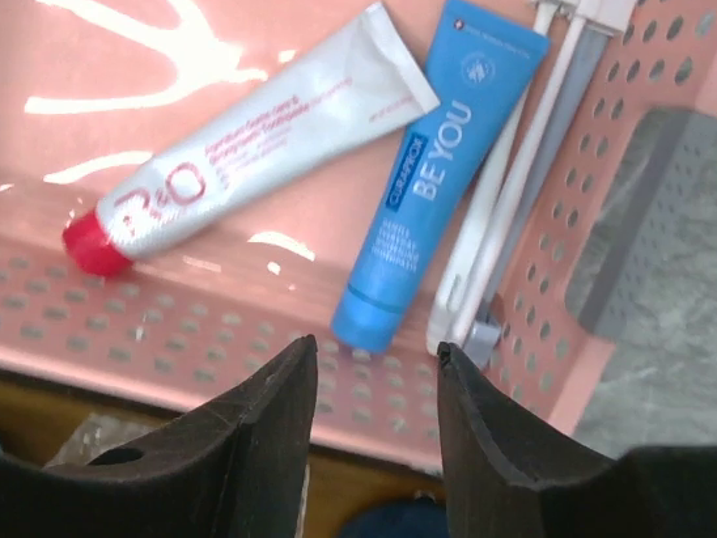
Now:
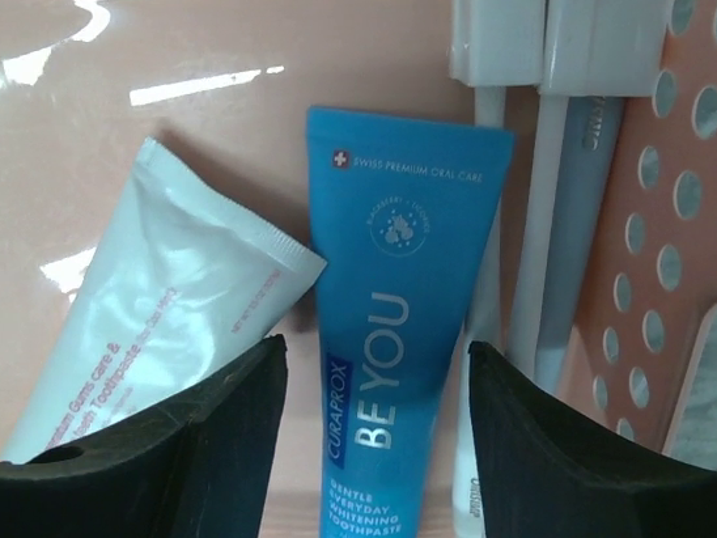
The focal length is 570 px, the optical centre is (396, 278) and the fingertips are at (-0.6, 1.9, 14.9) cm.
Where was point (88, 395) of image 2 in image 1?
[262, 121]
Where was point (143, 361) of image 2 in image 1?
[306, 116]
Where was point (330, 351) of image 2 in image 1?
[416, 129]
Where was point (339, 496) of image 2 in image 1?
[385, 231]
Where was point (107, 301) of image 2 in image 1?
[315, 68]
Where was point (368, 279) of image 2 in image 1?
[452, 93]
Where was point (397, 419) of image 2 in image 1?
[444, 180]
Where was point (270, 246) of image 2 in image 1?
[412, 82]
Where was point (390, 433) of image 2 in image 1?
[436, 189]
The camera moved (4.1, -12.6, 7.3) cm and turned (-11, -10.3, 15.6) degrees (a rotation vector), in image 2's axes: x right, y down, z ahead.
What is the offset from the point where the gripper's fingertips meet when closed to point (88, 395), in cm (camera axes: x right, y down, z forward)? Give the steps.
Same point in image 1: (262, 121)
Lens distortion: small
Corrected for the turn = (262, 121) rotated by (11, 10.3, -15.6) degrees = (307, 35)
Parallax in y = 35 − 395 = -360 px
Pixels from centre = 35 − 278 = -243 px
Depth = (focal length × move down − pixels from centre × move ahead) ÷ parallax = (570 × (-12.6) − (-243) × 7.3) ÷ (-360) = (-7182 − (-1773.9)) ÷ (-360) = -5408.1 ÷ (-360) = 15.0 cm
Right of the camera = (x − centre x) × depth ÷ focal length = (88 − 396) × 15.0 ÷ 570 = -8.1 cm
Down from the camera = (y − centre y) × depth ÷ focal length = (395 − 278) × 15.0 ÷ 570 = 3.1 cm
From the fingertips = (right, down, depth) − fingertips = (-8.1, 3.1, 15.0) − (-0.6, 1.9, 14.9) = (-7.5, 1.2, 0.1) cm
Between the fingers? no
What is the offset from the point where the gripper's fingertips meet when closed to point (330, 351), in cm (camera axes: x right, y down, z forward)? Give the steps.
Same point in image 1: (416, 129)
Lens distortion: small
Corrected for the turn = (416, 129) rotated by (11, 10.3, -15.6) degrees = (464, -13)
Parallax in y = -13 − 351 = -364 px
Pixels from centre = -13 − 278 = -291 px
Depth = (focal length × move down − pixels from centre × move ahead) ÷ parallax = (570 × (-12.6) − (-291) × 7.3) ÷ (-364) = (-7182 − (-2124.3)) ÷ (-364) = -5057.7 ÷ (-364) = 13.9 cm
Right of the camera = (x − centre x) × depth ÷ focal length = (330 − 396) × 13.9 ÷ 570 = -1.6 cm
Down from the camera = (y − centre y) × depth ÷ focal length = (351 − 278) × 13.9 ÷ 570 = 1.8 cm
From the fingertips = (right, down, depth) − fingertips = (-1.6, 1.8, 13.9) − (-0.6, 1.9, 14.9) = (-1.0, -0.1, -1.0) cm
Between the fingers? yes
